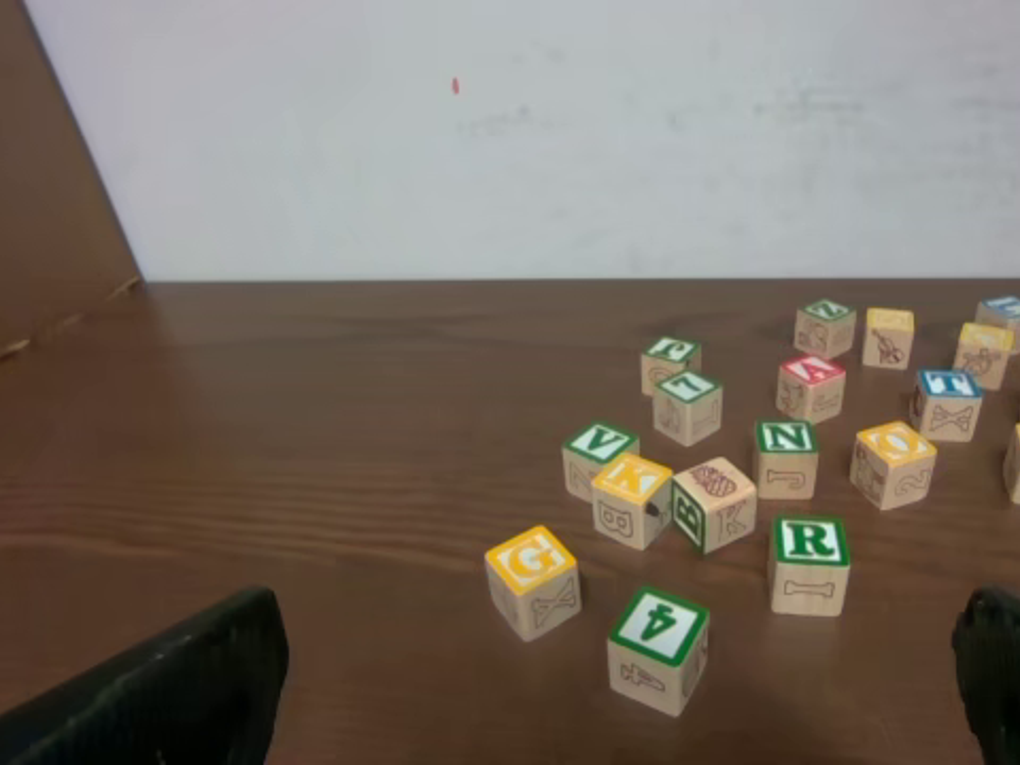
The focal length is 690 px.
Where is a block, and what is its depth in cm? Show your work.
Position in the image: (657, 640)
Edges: (637, 699), (680, 597)
Size in pixels = √((680 − 637)² + (699 − 597)²) = 111 px
Physical size ≈ 4.1 cm
Distance = focal length × physical size / size in pixels = 690 × 4.1 / 111 = 25.5 cm
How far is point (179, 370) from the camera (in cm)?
52.0
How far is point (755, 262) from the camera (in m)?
0.61
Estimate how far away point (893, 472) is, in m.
0.34
